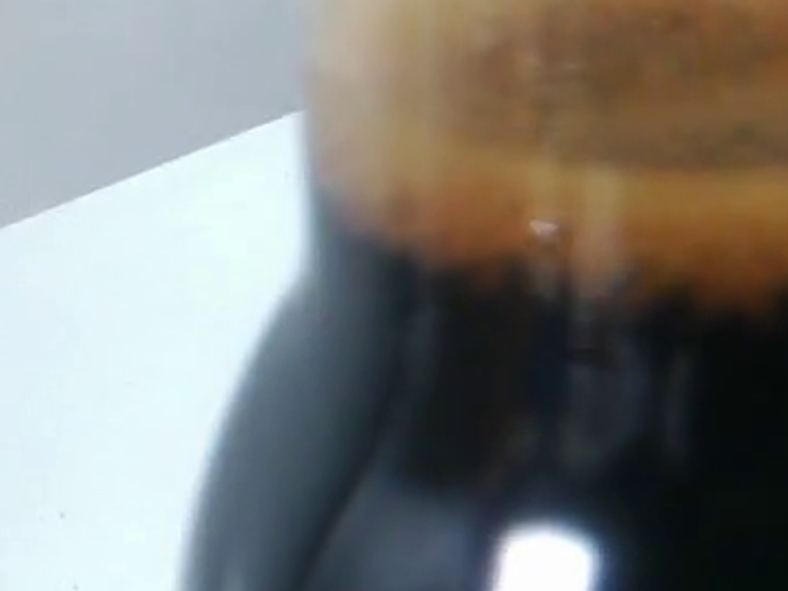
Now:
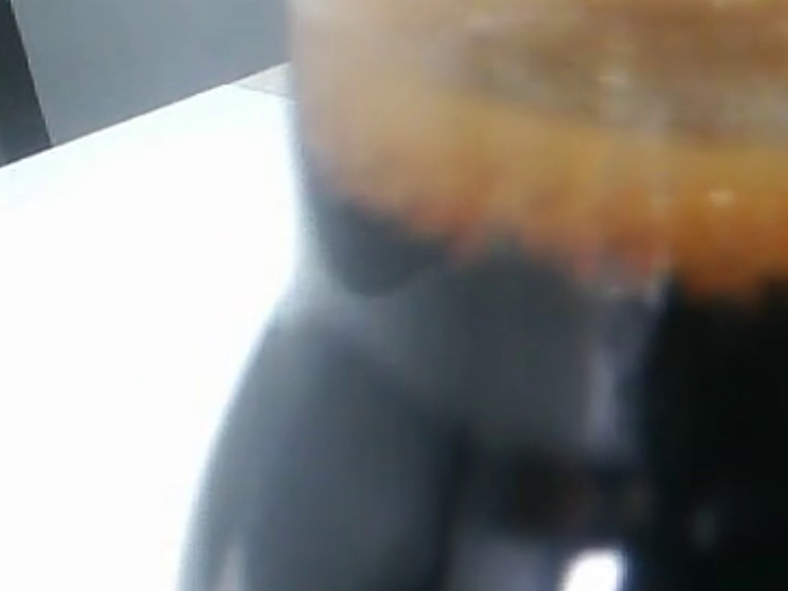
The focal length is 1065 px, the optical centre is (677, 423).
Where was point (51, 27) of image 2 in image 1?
out of view
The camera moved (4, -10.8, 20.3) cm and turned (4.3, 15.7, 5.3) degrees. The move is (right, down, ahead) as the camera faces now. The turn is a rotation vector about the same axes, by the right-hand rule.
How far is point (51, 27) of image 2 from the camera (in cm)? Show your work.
Match in image 1: out of view, so can't triangulate
Depth by eye ≈ 89.9 cm
